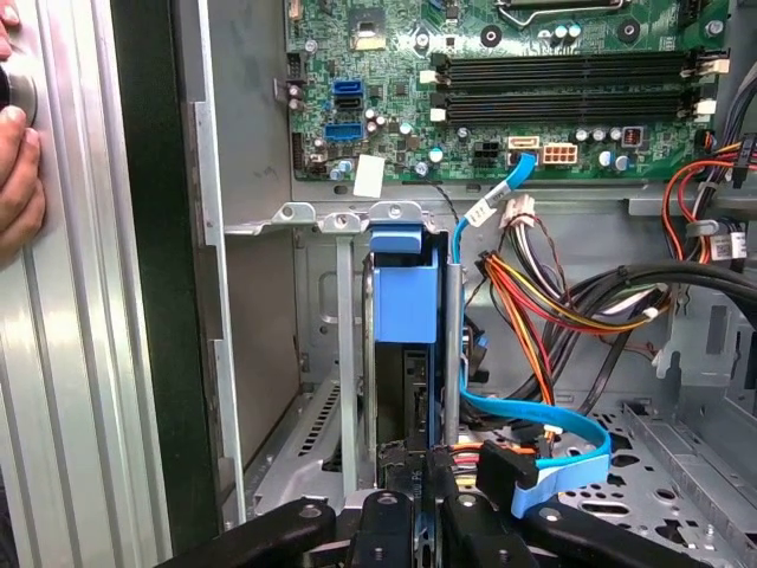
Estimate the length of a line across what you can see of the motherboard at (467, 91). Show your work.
Actual span ≈ 23.8 cm
Opposite edges: (286, 91), (716, 91)
Span in pixels = 716 − 286 = 430 px
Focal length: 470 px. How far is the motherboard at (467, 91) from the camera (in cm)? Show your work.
Distance from the camera = focal length × actual span / span in pixels = 470 × 23.8 / 430 = 26.0 cm
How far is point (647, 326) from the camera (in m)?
0.303
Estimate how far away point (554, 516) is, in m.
0.104
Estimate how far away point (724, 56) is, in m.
0.242
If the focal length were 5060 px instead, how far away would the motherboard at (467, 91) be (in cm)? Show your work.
Distance from the camera = focal length × actual span / span in pixels = 5060 × 23.8 / 430 = 280.1 cm
